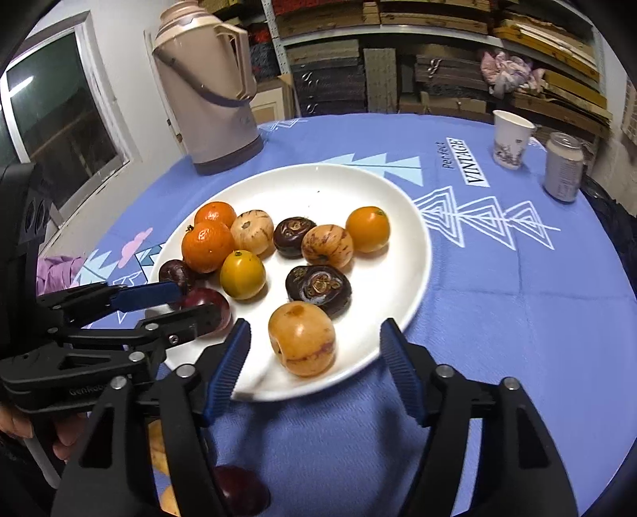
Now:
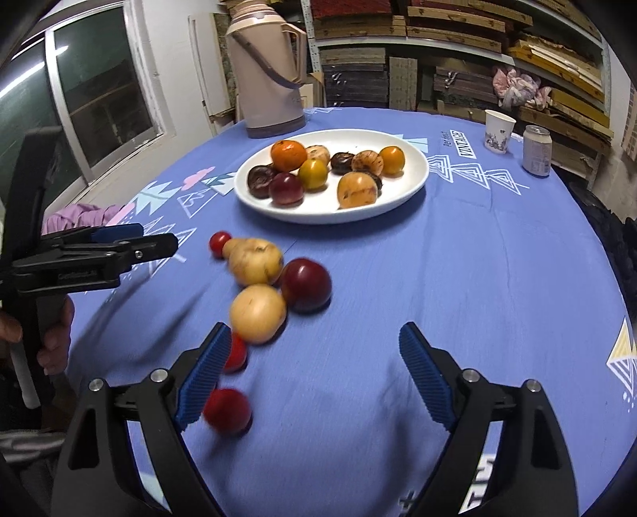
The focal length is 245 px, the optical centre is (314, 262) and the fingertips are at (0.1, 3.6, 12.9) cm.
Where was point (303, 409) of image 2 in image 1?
out of view
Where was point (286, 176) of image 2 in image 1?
[200, 294]
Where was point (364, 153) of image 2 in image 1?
[320, 233]
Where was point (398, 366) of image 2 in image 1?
out of view
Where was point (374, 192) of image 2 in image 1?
[325, 352]
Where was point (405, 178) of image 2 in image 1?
[391, 261]
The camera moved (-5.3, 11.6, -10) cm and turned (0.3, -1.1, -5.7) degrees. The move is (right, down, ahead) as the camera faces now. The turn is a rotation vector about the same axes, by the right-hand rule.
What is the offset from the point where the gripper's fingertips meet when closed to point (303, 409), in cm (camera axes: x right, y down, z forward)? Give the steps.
In image 1: out of view, so can't triangulate
Depth ≈ 13.8 cm
Right of the camera ≈ -0.7 cm
Down from the camera ≈ 9.5 cm
Offset = (right, down, depth) − fingertips = (-0.7, 9.5, 13.8) − (0.1, 3.6, 12.9) = (-0.8, 5.9, 0.9) cm
Between the fingers? no
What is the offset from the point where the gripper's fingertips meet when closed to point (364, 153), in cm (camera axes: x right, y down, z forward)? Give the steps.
In image 1: (320, 233)
Lens distortion: too large to triangulate
Depth ≈ 27.7 cm
Right of the camera ≈ 6.2 cm
Down from the camera ≈ -13.4 cm
Offset = (right, down, depth) − fingertips = (6.2, -13.4, 27.7) − (0.1, 3.6, 12.9) = (6.1, -17.0, 14.8) cm
Between the fingers? no
